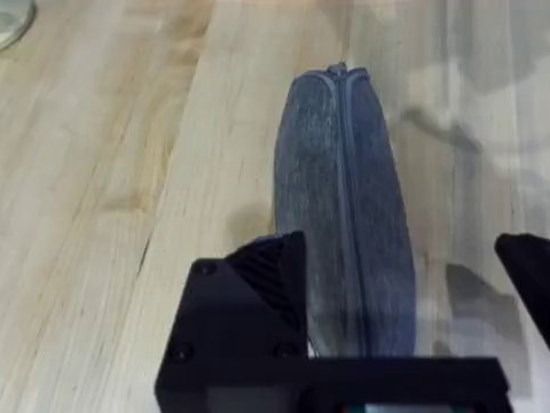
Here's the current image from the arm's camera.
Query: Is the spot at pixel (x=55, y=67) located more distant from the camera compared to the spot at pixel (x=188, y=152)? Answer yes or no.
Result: yes
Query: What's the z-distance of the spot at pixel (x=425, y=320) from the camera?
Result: roughly 27.9 cm
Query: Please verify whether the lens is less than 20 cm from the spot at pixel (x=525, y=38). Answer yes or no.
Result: no
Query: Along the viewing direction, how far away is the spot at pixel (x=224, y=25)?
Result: roughly 40.7 cm
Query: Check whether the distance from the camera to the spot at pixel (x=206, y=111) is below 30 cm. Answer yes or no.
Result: no
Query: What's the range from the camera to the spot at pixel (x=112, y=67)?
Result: roughly 40.2 cm
